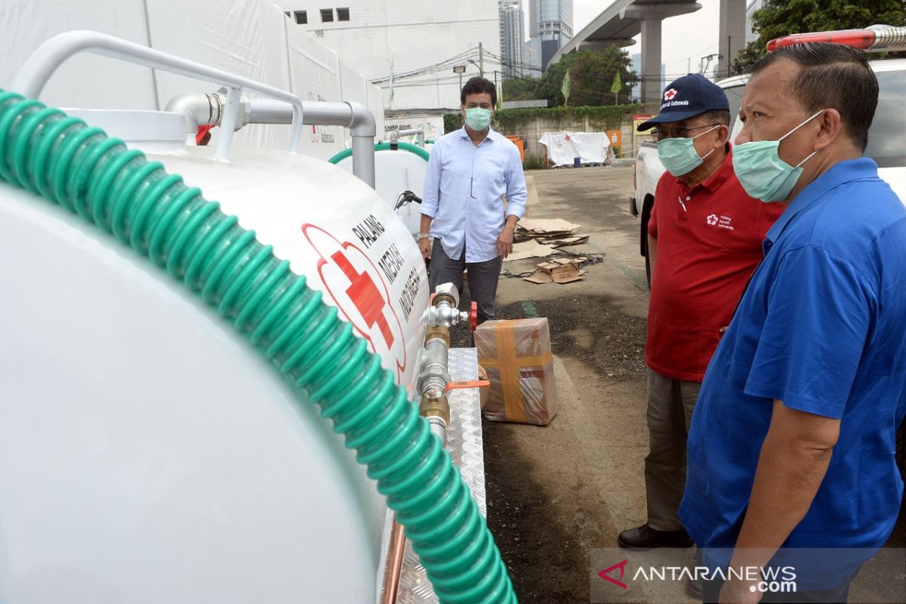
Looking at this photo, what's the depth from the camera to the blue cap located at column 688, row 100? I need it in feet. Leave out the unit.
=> 7.4
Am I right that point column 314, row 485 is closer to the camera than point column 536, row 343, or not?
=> Yes
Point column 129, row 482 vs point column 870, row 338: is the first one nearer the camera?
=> Yes
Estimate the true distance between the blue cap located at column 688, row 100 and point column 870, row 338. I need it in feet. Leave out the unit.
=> 3.3
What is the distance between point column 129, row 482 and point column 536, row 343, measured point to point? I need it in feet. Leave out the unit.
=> 6.8
